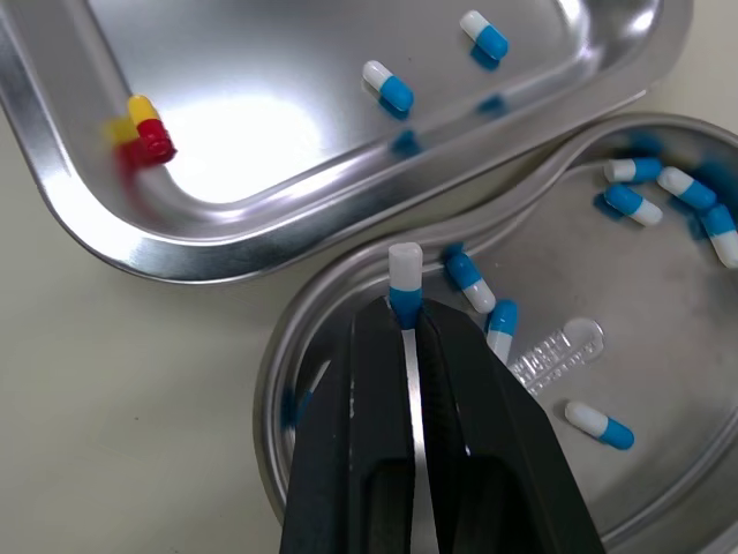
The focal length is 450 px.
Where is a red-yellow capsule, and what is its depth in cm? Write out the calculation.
Location: (144, 115)
Edges: (133, 96), (166, 162)
Size in pixels = √((166 − 133)² + (162 − 96)²) = 74 px
Physical size ≈ 2.2 cm
Distance from the camera = focal length × physical size / size in pixels = 450 × 2.2 / 74 = 13.4 cm
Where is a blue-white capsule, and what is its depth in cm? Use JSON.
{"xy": [585, 418], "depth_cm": 13.8}
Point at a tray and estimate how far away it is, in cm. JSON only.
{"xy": [293, 161], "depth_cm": 14.8}
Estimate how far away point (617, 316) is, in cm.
14.9
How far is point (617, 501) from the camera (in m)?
0.136
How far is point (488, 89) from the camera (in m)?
0.161
